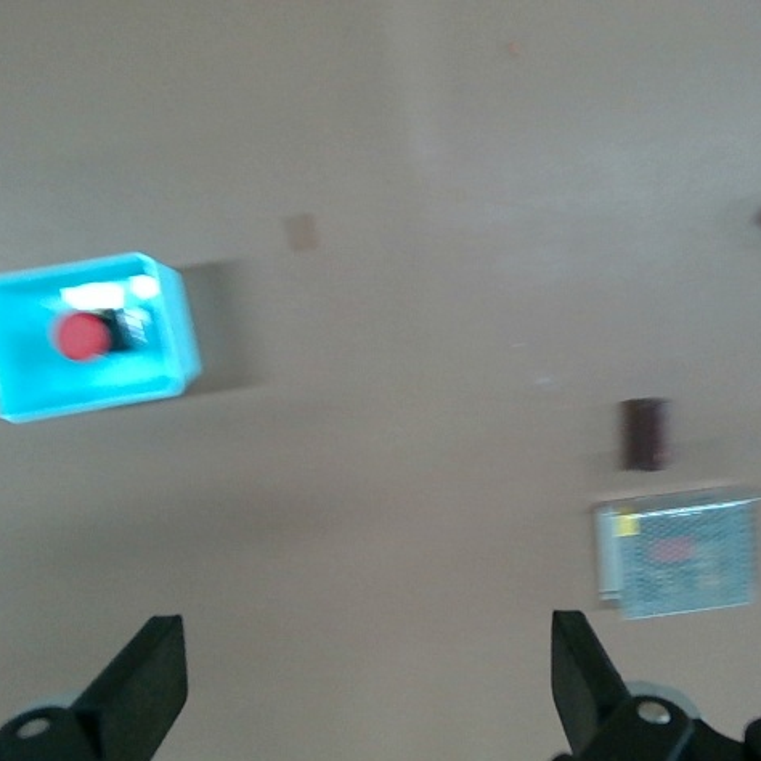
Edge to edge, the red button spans 4.1 centimeters.
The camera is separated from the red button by 47.6 centimeters.
